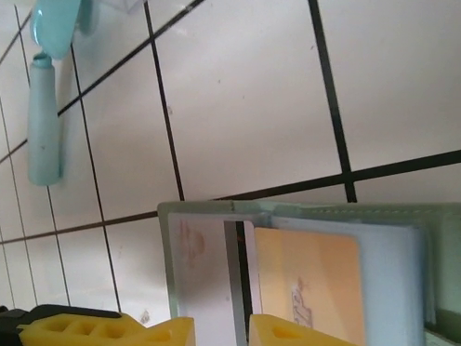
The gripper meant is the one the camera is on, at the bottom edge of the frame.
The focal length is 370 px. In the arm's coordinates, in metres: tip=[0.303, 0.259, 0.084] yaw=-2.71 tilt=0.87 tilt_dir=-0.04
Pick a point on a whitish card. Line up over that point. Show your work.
Whitish card: pixel (200, 288)
Going straight down, the gripper lands at: (339, 279)
Error right in the picture ≈ -0.078 m
Error up in the picture ≈ -0.022 m
Picture right, in the arm's axes = (cos(yaw), sin(yaw)) = (cos(-2.71), sin(-2.71)) = (-0.908, -0.418)
Picture up, in the arm's axes = (-sin(yaw), cos(yaw)) = (0.418, -0.908)
Move = error right × picture right + error up × picture up = -0.078 × (-0.908, -0.418) + (-0.022) × (0.418, -0.908) = (0.062, 0.053) m
Target = tip + move = (0.303, 0.259) + (0.062, 0.053) = (0.365, 0.312) m
Distance to move = √(0.062² + 0.053²) = 0.082 m
Already lined up (within 0.02 m)? 0.082 ≥ 0.02, so no
